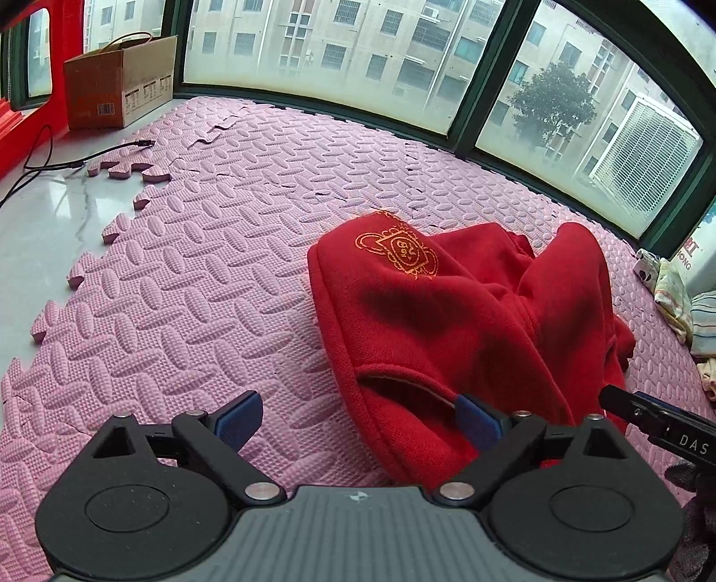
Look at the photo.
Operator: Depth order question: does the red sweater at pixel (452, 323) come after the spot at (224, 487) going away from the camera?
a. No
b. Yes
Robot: b. Yes
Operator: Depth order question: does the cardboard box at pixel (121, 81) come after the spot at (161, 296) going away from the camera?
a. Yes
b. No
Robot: a. Yes
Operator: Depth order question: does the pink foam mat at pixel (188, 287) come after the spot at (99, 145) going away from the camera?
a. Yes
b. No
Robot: b. No
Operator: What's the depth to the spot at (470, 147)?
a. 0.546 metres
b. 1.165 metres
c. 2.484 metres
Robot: a. 0.546 metres
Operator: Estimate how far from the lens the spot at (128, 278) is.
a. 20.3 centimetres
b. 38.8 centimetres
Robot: a. 20.3 centimetres
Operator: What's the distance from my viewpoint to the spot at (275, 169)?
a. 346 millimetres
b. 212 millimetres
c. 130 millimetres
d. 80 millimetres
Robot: a. 346 millimetres
